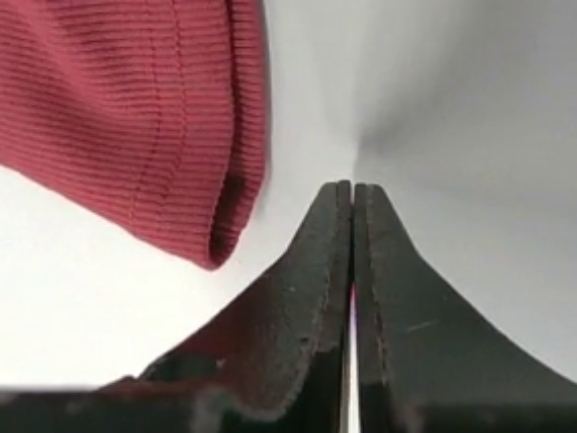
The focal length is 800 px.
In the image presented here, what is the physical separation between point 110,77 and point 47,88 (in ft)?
0.068

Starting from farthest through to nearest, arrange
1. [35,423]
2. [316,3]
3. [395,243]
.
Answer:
[316,3], [395,243], [35,423]

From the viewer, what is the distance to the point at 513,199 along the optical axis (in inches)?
6.18

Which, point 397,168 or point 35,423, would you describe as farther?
point 397,168

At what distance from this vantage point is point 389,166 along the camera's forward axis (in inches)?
6.53

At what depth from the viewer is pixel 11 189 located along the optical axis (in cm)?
21.8

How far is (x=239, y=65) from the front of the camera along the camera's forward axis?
0.541ft

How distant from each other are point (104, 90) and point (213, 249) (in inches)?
1.69

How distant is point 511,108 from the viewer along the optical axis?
0.149m

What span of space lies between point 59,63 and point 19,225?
0.063 m

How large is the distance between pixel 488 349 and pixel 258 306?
0.095ft

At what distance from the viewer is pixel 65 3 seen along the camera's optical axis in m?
0.166

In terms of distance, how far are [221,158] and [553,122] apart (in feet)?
0.230

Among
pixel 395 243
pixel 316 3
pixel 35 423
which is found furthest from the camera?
pixel 316 3

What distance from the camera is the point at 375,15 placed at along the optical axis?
0.154 metres

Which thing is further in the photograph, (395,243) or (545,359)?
(545,359)

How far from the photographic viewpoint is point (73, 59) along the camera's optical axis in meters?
0.172

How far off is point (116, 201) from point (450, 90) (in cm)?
7.8

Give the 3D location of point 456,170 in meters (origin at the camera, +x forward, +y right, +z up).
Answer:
(0.160, 0.035, 0.010)

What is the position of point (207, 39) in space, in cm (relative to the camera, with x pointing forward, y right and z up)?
(16.1, -1.6, 3.6)

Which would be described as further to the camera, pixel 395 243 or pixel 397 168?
pixel 397 168

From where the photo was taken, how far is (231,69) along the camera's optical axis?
0.540 feet

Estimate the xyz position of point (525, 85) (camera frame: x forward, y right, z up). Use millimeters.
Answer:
(147, 45, 25)
